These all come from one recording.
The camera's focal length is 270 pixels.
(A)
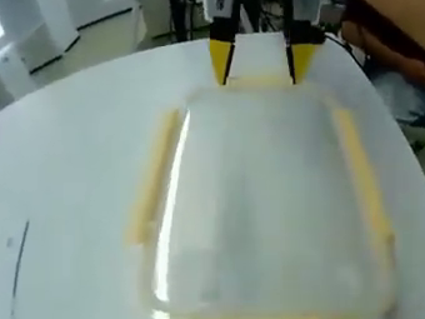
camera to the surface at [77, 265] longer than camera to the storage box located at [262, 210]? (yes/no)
Yes.

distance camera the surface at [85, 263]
Approximately 27.2 centimeters.

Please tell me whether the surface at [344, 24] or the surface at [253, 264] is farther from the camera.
The surface at [344, 24].

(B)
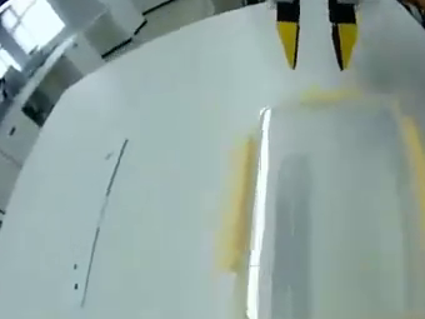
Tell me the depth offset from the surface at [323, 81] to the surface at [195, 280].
Approximately -9.1 centimeters.

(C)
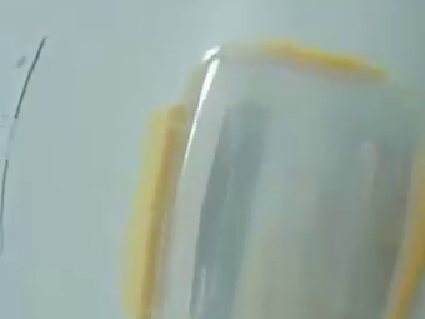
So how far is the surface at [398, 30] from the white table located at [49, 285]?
Approximately 45.9 centimeters.

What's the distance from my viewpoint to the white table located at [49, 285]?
Approximately 23.6 centimeters.

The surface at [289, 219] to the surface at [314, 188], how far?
Approximately 3.1 centimeters.

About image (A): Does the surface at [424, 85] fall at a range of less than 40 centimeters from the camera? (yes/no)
No.

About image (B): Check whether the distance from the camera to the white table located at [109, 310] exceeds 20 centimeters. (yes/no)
Yes.

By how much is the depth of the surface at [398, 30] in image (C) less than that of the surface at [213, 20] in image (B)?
49.3 centimeters.

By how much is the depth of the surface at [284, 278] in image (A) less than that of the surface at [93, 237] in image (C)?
5.4 centimeters.

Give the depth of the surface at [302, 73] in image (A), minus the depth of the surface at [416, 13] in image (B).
-45.0 centimeters.

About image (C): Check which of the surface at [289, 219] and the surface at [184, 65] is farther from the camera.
The surface at [184, 65].

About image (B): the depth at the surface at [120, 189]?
Approximately 41.3 centimeters.

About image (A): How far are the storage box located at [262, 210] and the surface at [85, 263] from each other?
Approximately 21.8 centimeters.

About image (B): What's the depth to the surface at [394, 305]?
Approximately 16.2 centimeters.

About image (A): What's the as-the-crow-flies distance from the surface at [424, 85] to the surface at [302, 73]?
Approximately 77.1 centimeters.

